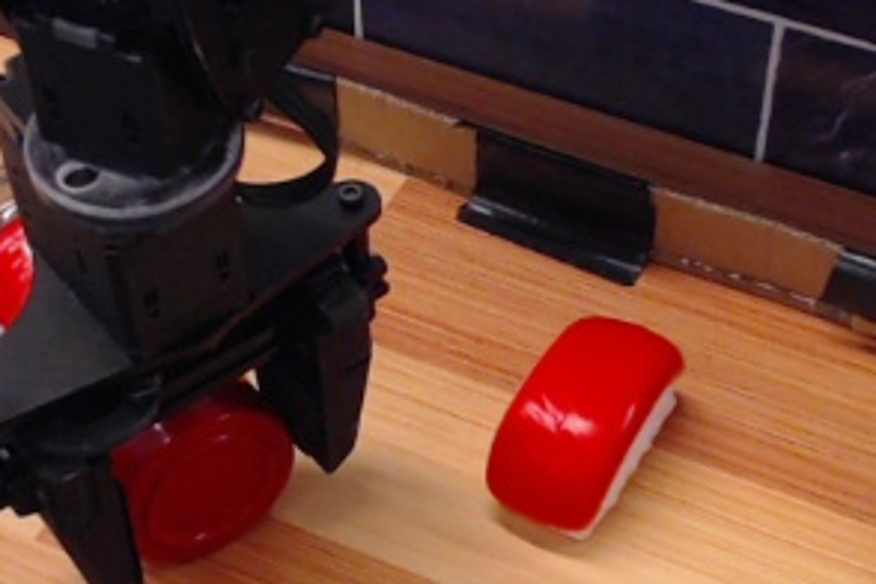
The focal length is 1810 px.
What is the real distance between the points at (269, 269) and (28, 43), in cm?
8.0
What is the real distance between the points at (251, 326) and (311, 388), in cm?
2.4
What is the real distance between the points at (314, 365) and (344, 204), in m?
0.04
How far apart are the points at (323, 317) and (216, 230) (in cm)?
4.7
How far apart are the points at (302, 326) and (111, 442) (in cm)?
4.7
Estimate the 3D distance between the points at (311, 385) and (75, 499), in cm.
6.3
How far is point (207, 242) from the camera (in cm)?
34.6
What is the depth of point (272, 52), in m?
0.32
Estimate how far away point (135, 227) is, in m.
0.32
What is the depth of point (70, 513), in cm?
36.3
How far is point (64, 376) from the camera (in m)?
0.35
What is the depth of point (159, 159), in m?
0.32
